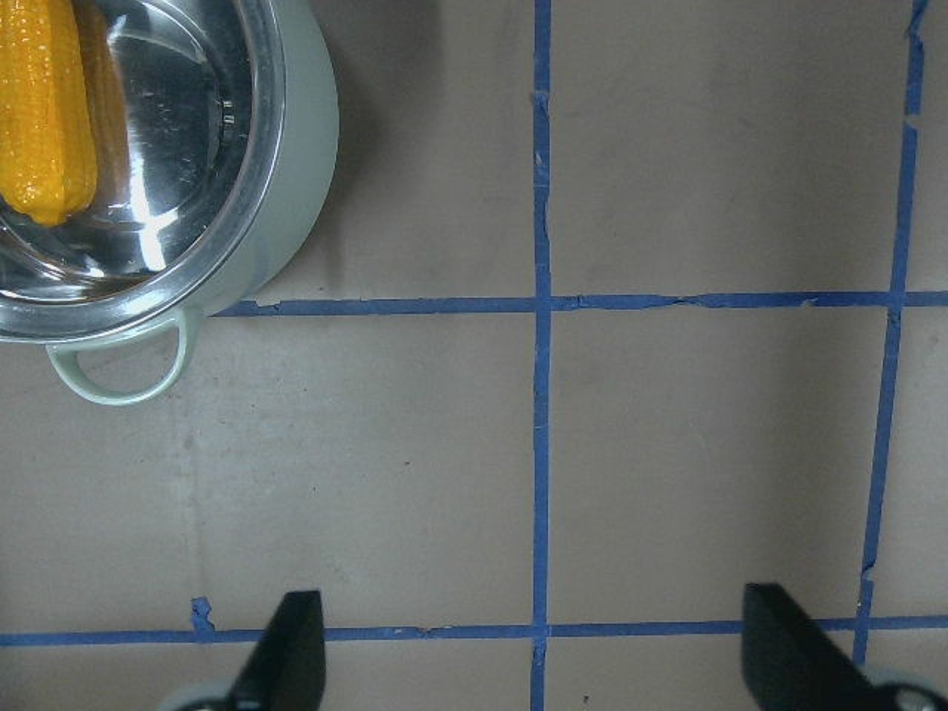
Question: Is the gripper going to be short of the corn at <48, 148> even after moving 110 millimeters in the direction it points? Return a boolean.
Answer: true

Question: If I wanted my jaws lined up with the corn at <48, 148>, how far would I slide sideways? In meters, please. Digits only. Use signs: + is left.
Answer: 0.238

